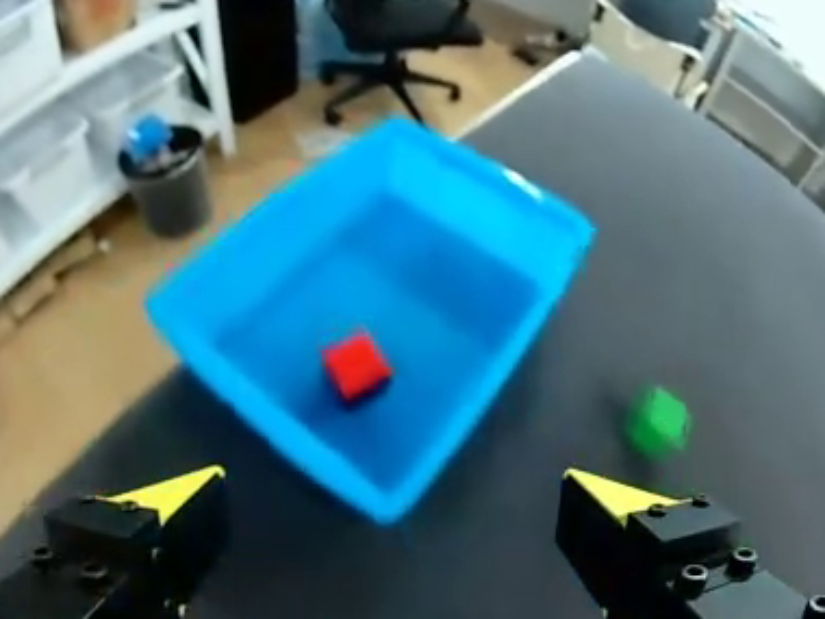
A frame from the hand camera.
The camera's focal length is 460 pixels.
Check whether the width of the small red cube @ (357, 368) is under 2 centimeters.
No
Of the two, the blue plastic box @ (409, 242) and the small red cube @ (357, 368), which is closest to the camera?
small red cube
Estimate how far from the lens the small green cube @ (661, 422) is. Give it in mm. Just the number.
253
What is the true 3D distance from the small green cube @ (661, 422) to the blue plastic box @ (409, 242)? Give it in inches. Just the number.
8.8
